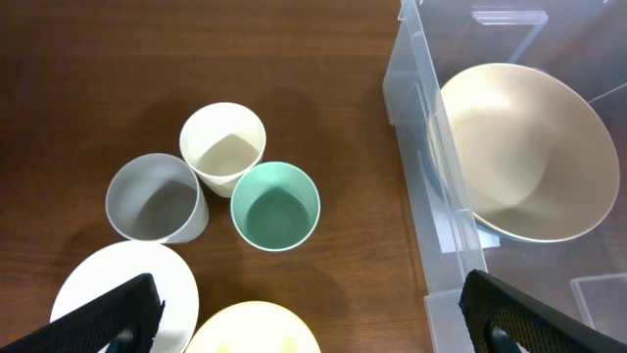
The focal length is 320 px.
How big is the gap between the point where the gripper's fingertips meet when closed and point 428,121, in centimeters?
21.3

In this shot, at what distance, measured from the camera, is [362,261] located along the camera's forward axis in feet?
1.131

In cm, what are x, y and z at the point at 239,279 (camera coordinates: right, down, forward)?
(-7.7, 10.6, 32.8)

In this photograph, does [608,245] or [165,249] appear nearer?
[165,249]

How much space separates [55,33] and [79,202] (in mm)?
243

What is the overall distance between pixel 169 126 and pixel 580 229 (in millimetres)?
448

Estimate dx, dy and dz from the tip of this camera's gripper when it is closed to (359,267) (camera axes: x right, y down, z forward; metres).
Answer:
(0.049, 0.063, 0.247)

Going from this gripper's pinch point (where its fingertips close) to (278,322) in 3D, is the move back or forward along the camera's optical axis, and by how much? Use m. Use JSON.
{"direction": "forward", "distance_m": 0.184}

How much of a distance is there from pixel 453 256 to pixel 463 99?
0.205 meters

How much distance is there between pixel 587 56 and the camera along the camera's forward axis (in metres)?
0.383

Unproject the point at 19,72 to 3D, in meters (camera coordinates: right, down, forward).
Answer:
(-0.365, -0.130, 0.390)

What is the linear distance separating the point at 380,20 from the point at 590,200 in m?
0.348

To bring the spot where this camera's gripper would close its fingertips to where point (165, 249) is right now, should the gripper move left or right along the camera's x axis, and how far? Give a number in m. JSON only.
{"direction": "left", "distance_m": 0.133}

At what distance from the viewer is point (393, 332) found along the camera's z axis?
1.057 ft

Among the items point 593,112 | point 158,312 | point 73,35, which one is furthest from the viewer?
point 73,35

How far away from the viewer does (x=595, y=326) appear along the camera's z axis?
1.110ft

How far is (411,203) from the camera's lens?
36.8cm

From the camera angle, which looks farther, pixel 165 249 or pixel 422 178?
pixel 422 178

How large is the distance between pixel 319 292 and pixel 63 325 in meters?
0.287

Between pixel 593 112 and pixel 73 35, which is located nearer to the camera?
pixel 593 112

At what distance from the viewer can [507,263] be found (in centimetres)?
35.5

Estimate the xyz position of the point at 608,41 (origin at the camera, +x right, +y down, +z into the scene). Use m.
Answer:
(0.335, -0.154, 0.358)

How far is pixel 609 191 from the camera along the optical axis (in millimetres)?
309

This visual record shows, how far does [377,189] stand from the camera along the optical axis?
37.5 cm

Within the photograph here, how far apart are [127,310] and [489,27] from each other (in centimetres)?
42.3

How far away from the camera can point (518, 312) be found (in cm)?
7.1

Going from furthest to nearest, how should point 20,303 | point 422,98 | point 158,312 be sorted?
point 20,303
point 422,98
point 158,312
